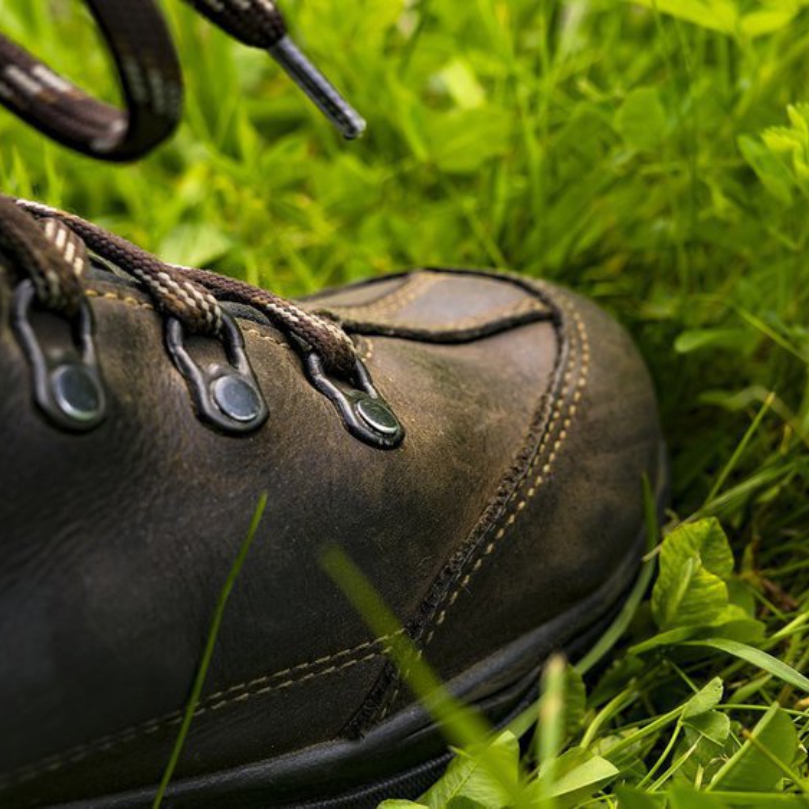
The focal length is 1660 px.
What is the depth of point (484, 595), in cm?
34.2
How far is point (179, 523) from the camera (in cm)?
28.5
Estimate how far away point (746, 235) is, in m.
0.451
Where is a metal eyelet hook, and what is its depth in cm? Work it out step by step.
Location: (62, 366)
Opposite edges: (25, 279), (89, 429)
Size in pixels = √((89 − 25)² + (429 − 279)²) = 163 px
Actual size ≈ 2.6 cm
Depth = focal length × actual size ÷ size in pixels = 1660 × 2.6 ÷ 163 = 26.5 cm
